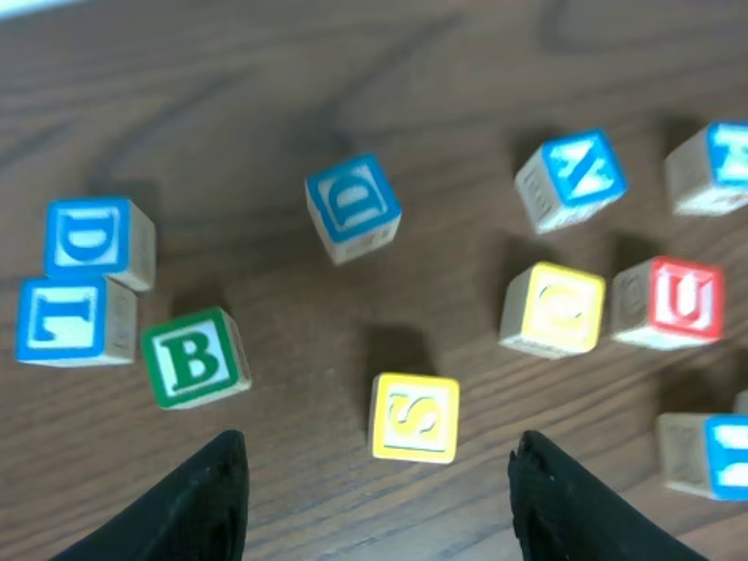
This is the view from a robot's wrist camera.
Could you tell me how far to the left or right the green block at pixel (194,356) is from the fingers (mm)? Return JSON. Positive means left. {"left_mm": 65}
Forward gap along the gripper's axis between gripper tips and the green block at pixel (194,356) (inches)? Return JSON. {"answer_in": 3.2}
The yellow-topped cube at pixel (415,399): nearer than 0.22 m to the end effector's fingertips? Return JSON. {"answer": true}
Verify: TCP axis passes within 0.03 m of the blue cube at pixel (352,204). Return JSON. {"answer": true}
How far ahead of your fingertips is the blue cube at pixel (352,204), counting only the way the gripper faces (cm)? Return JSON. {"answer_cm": 12.2}
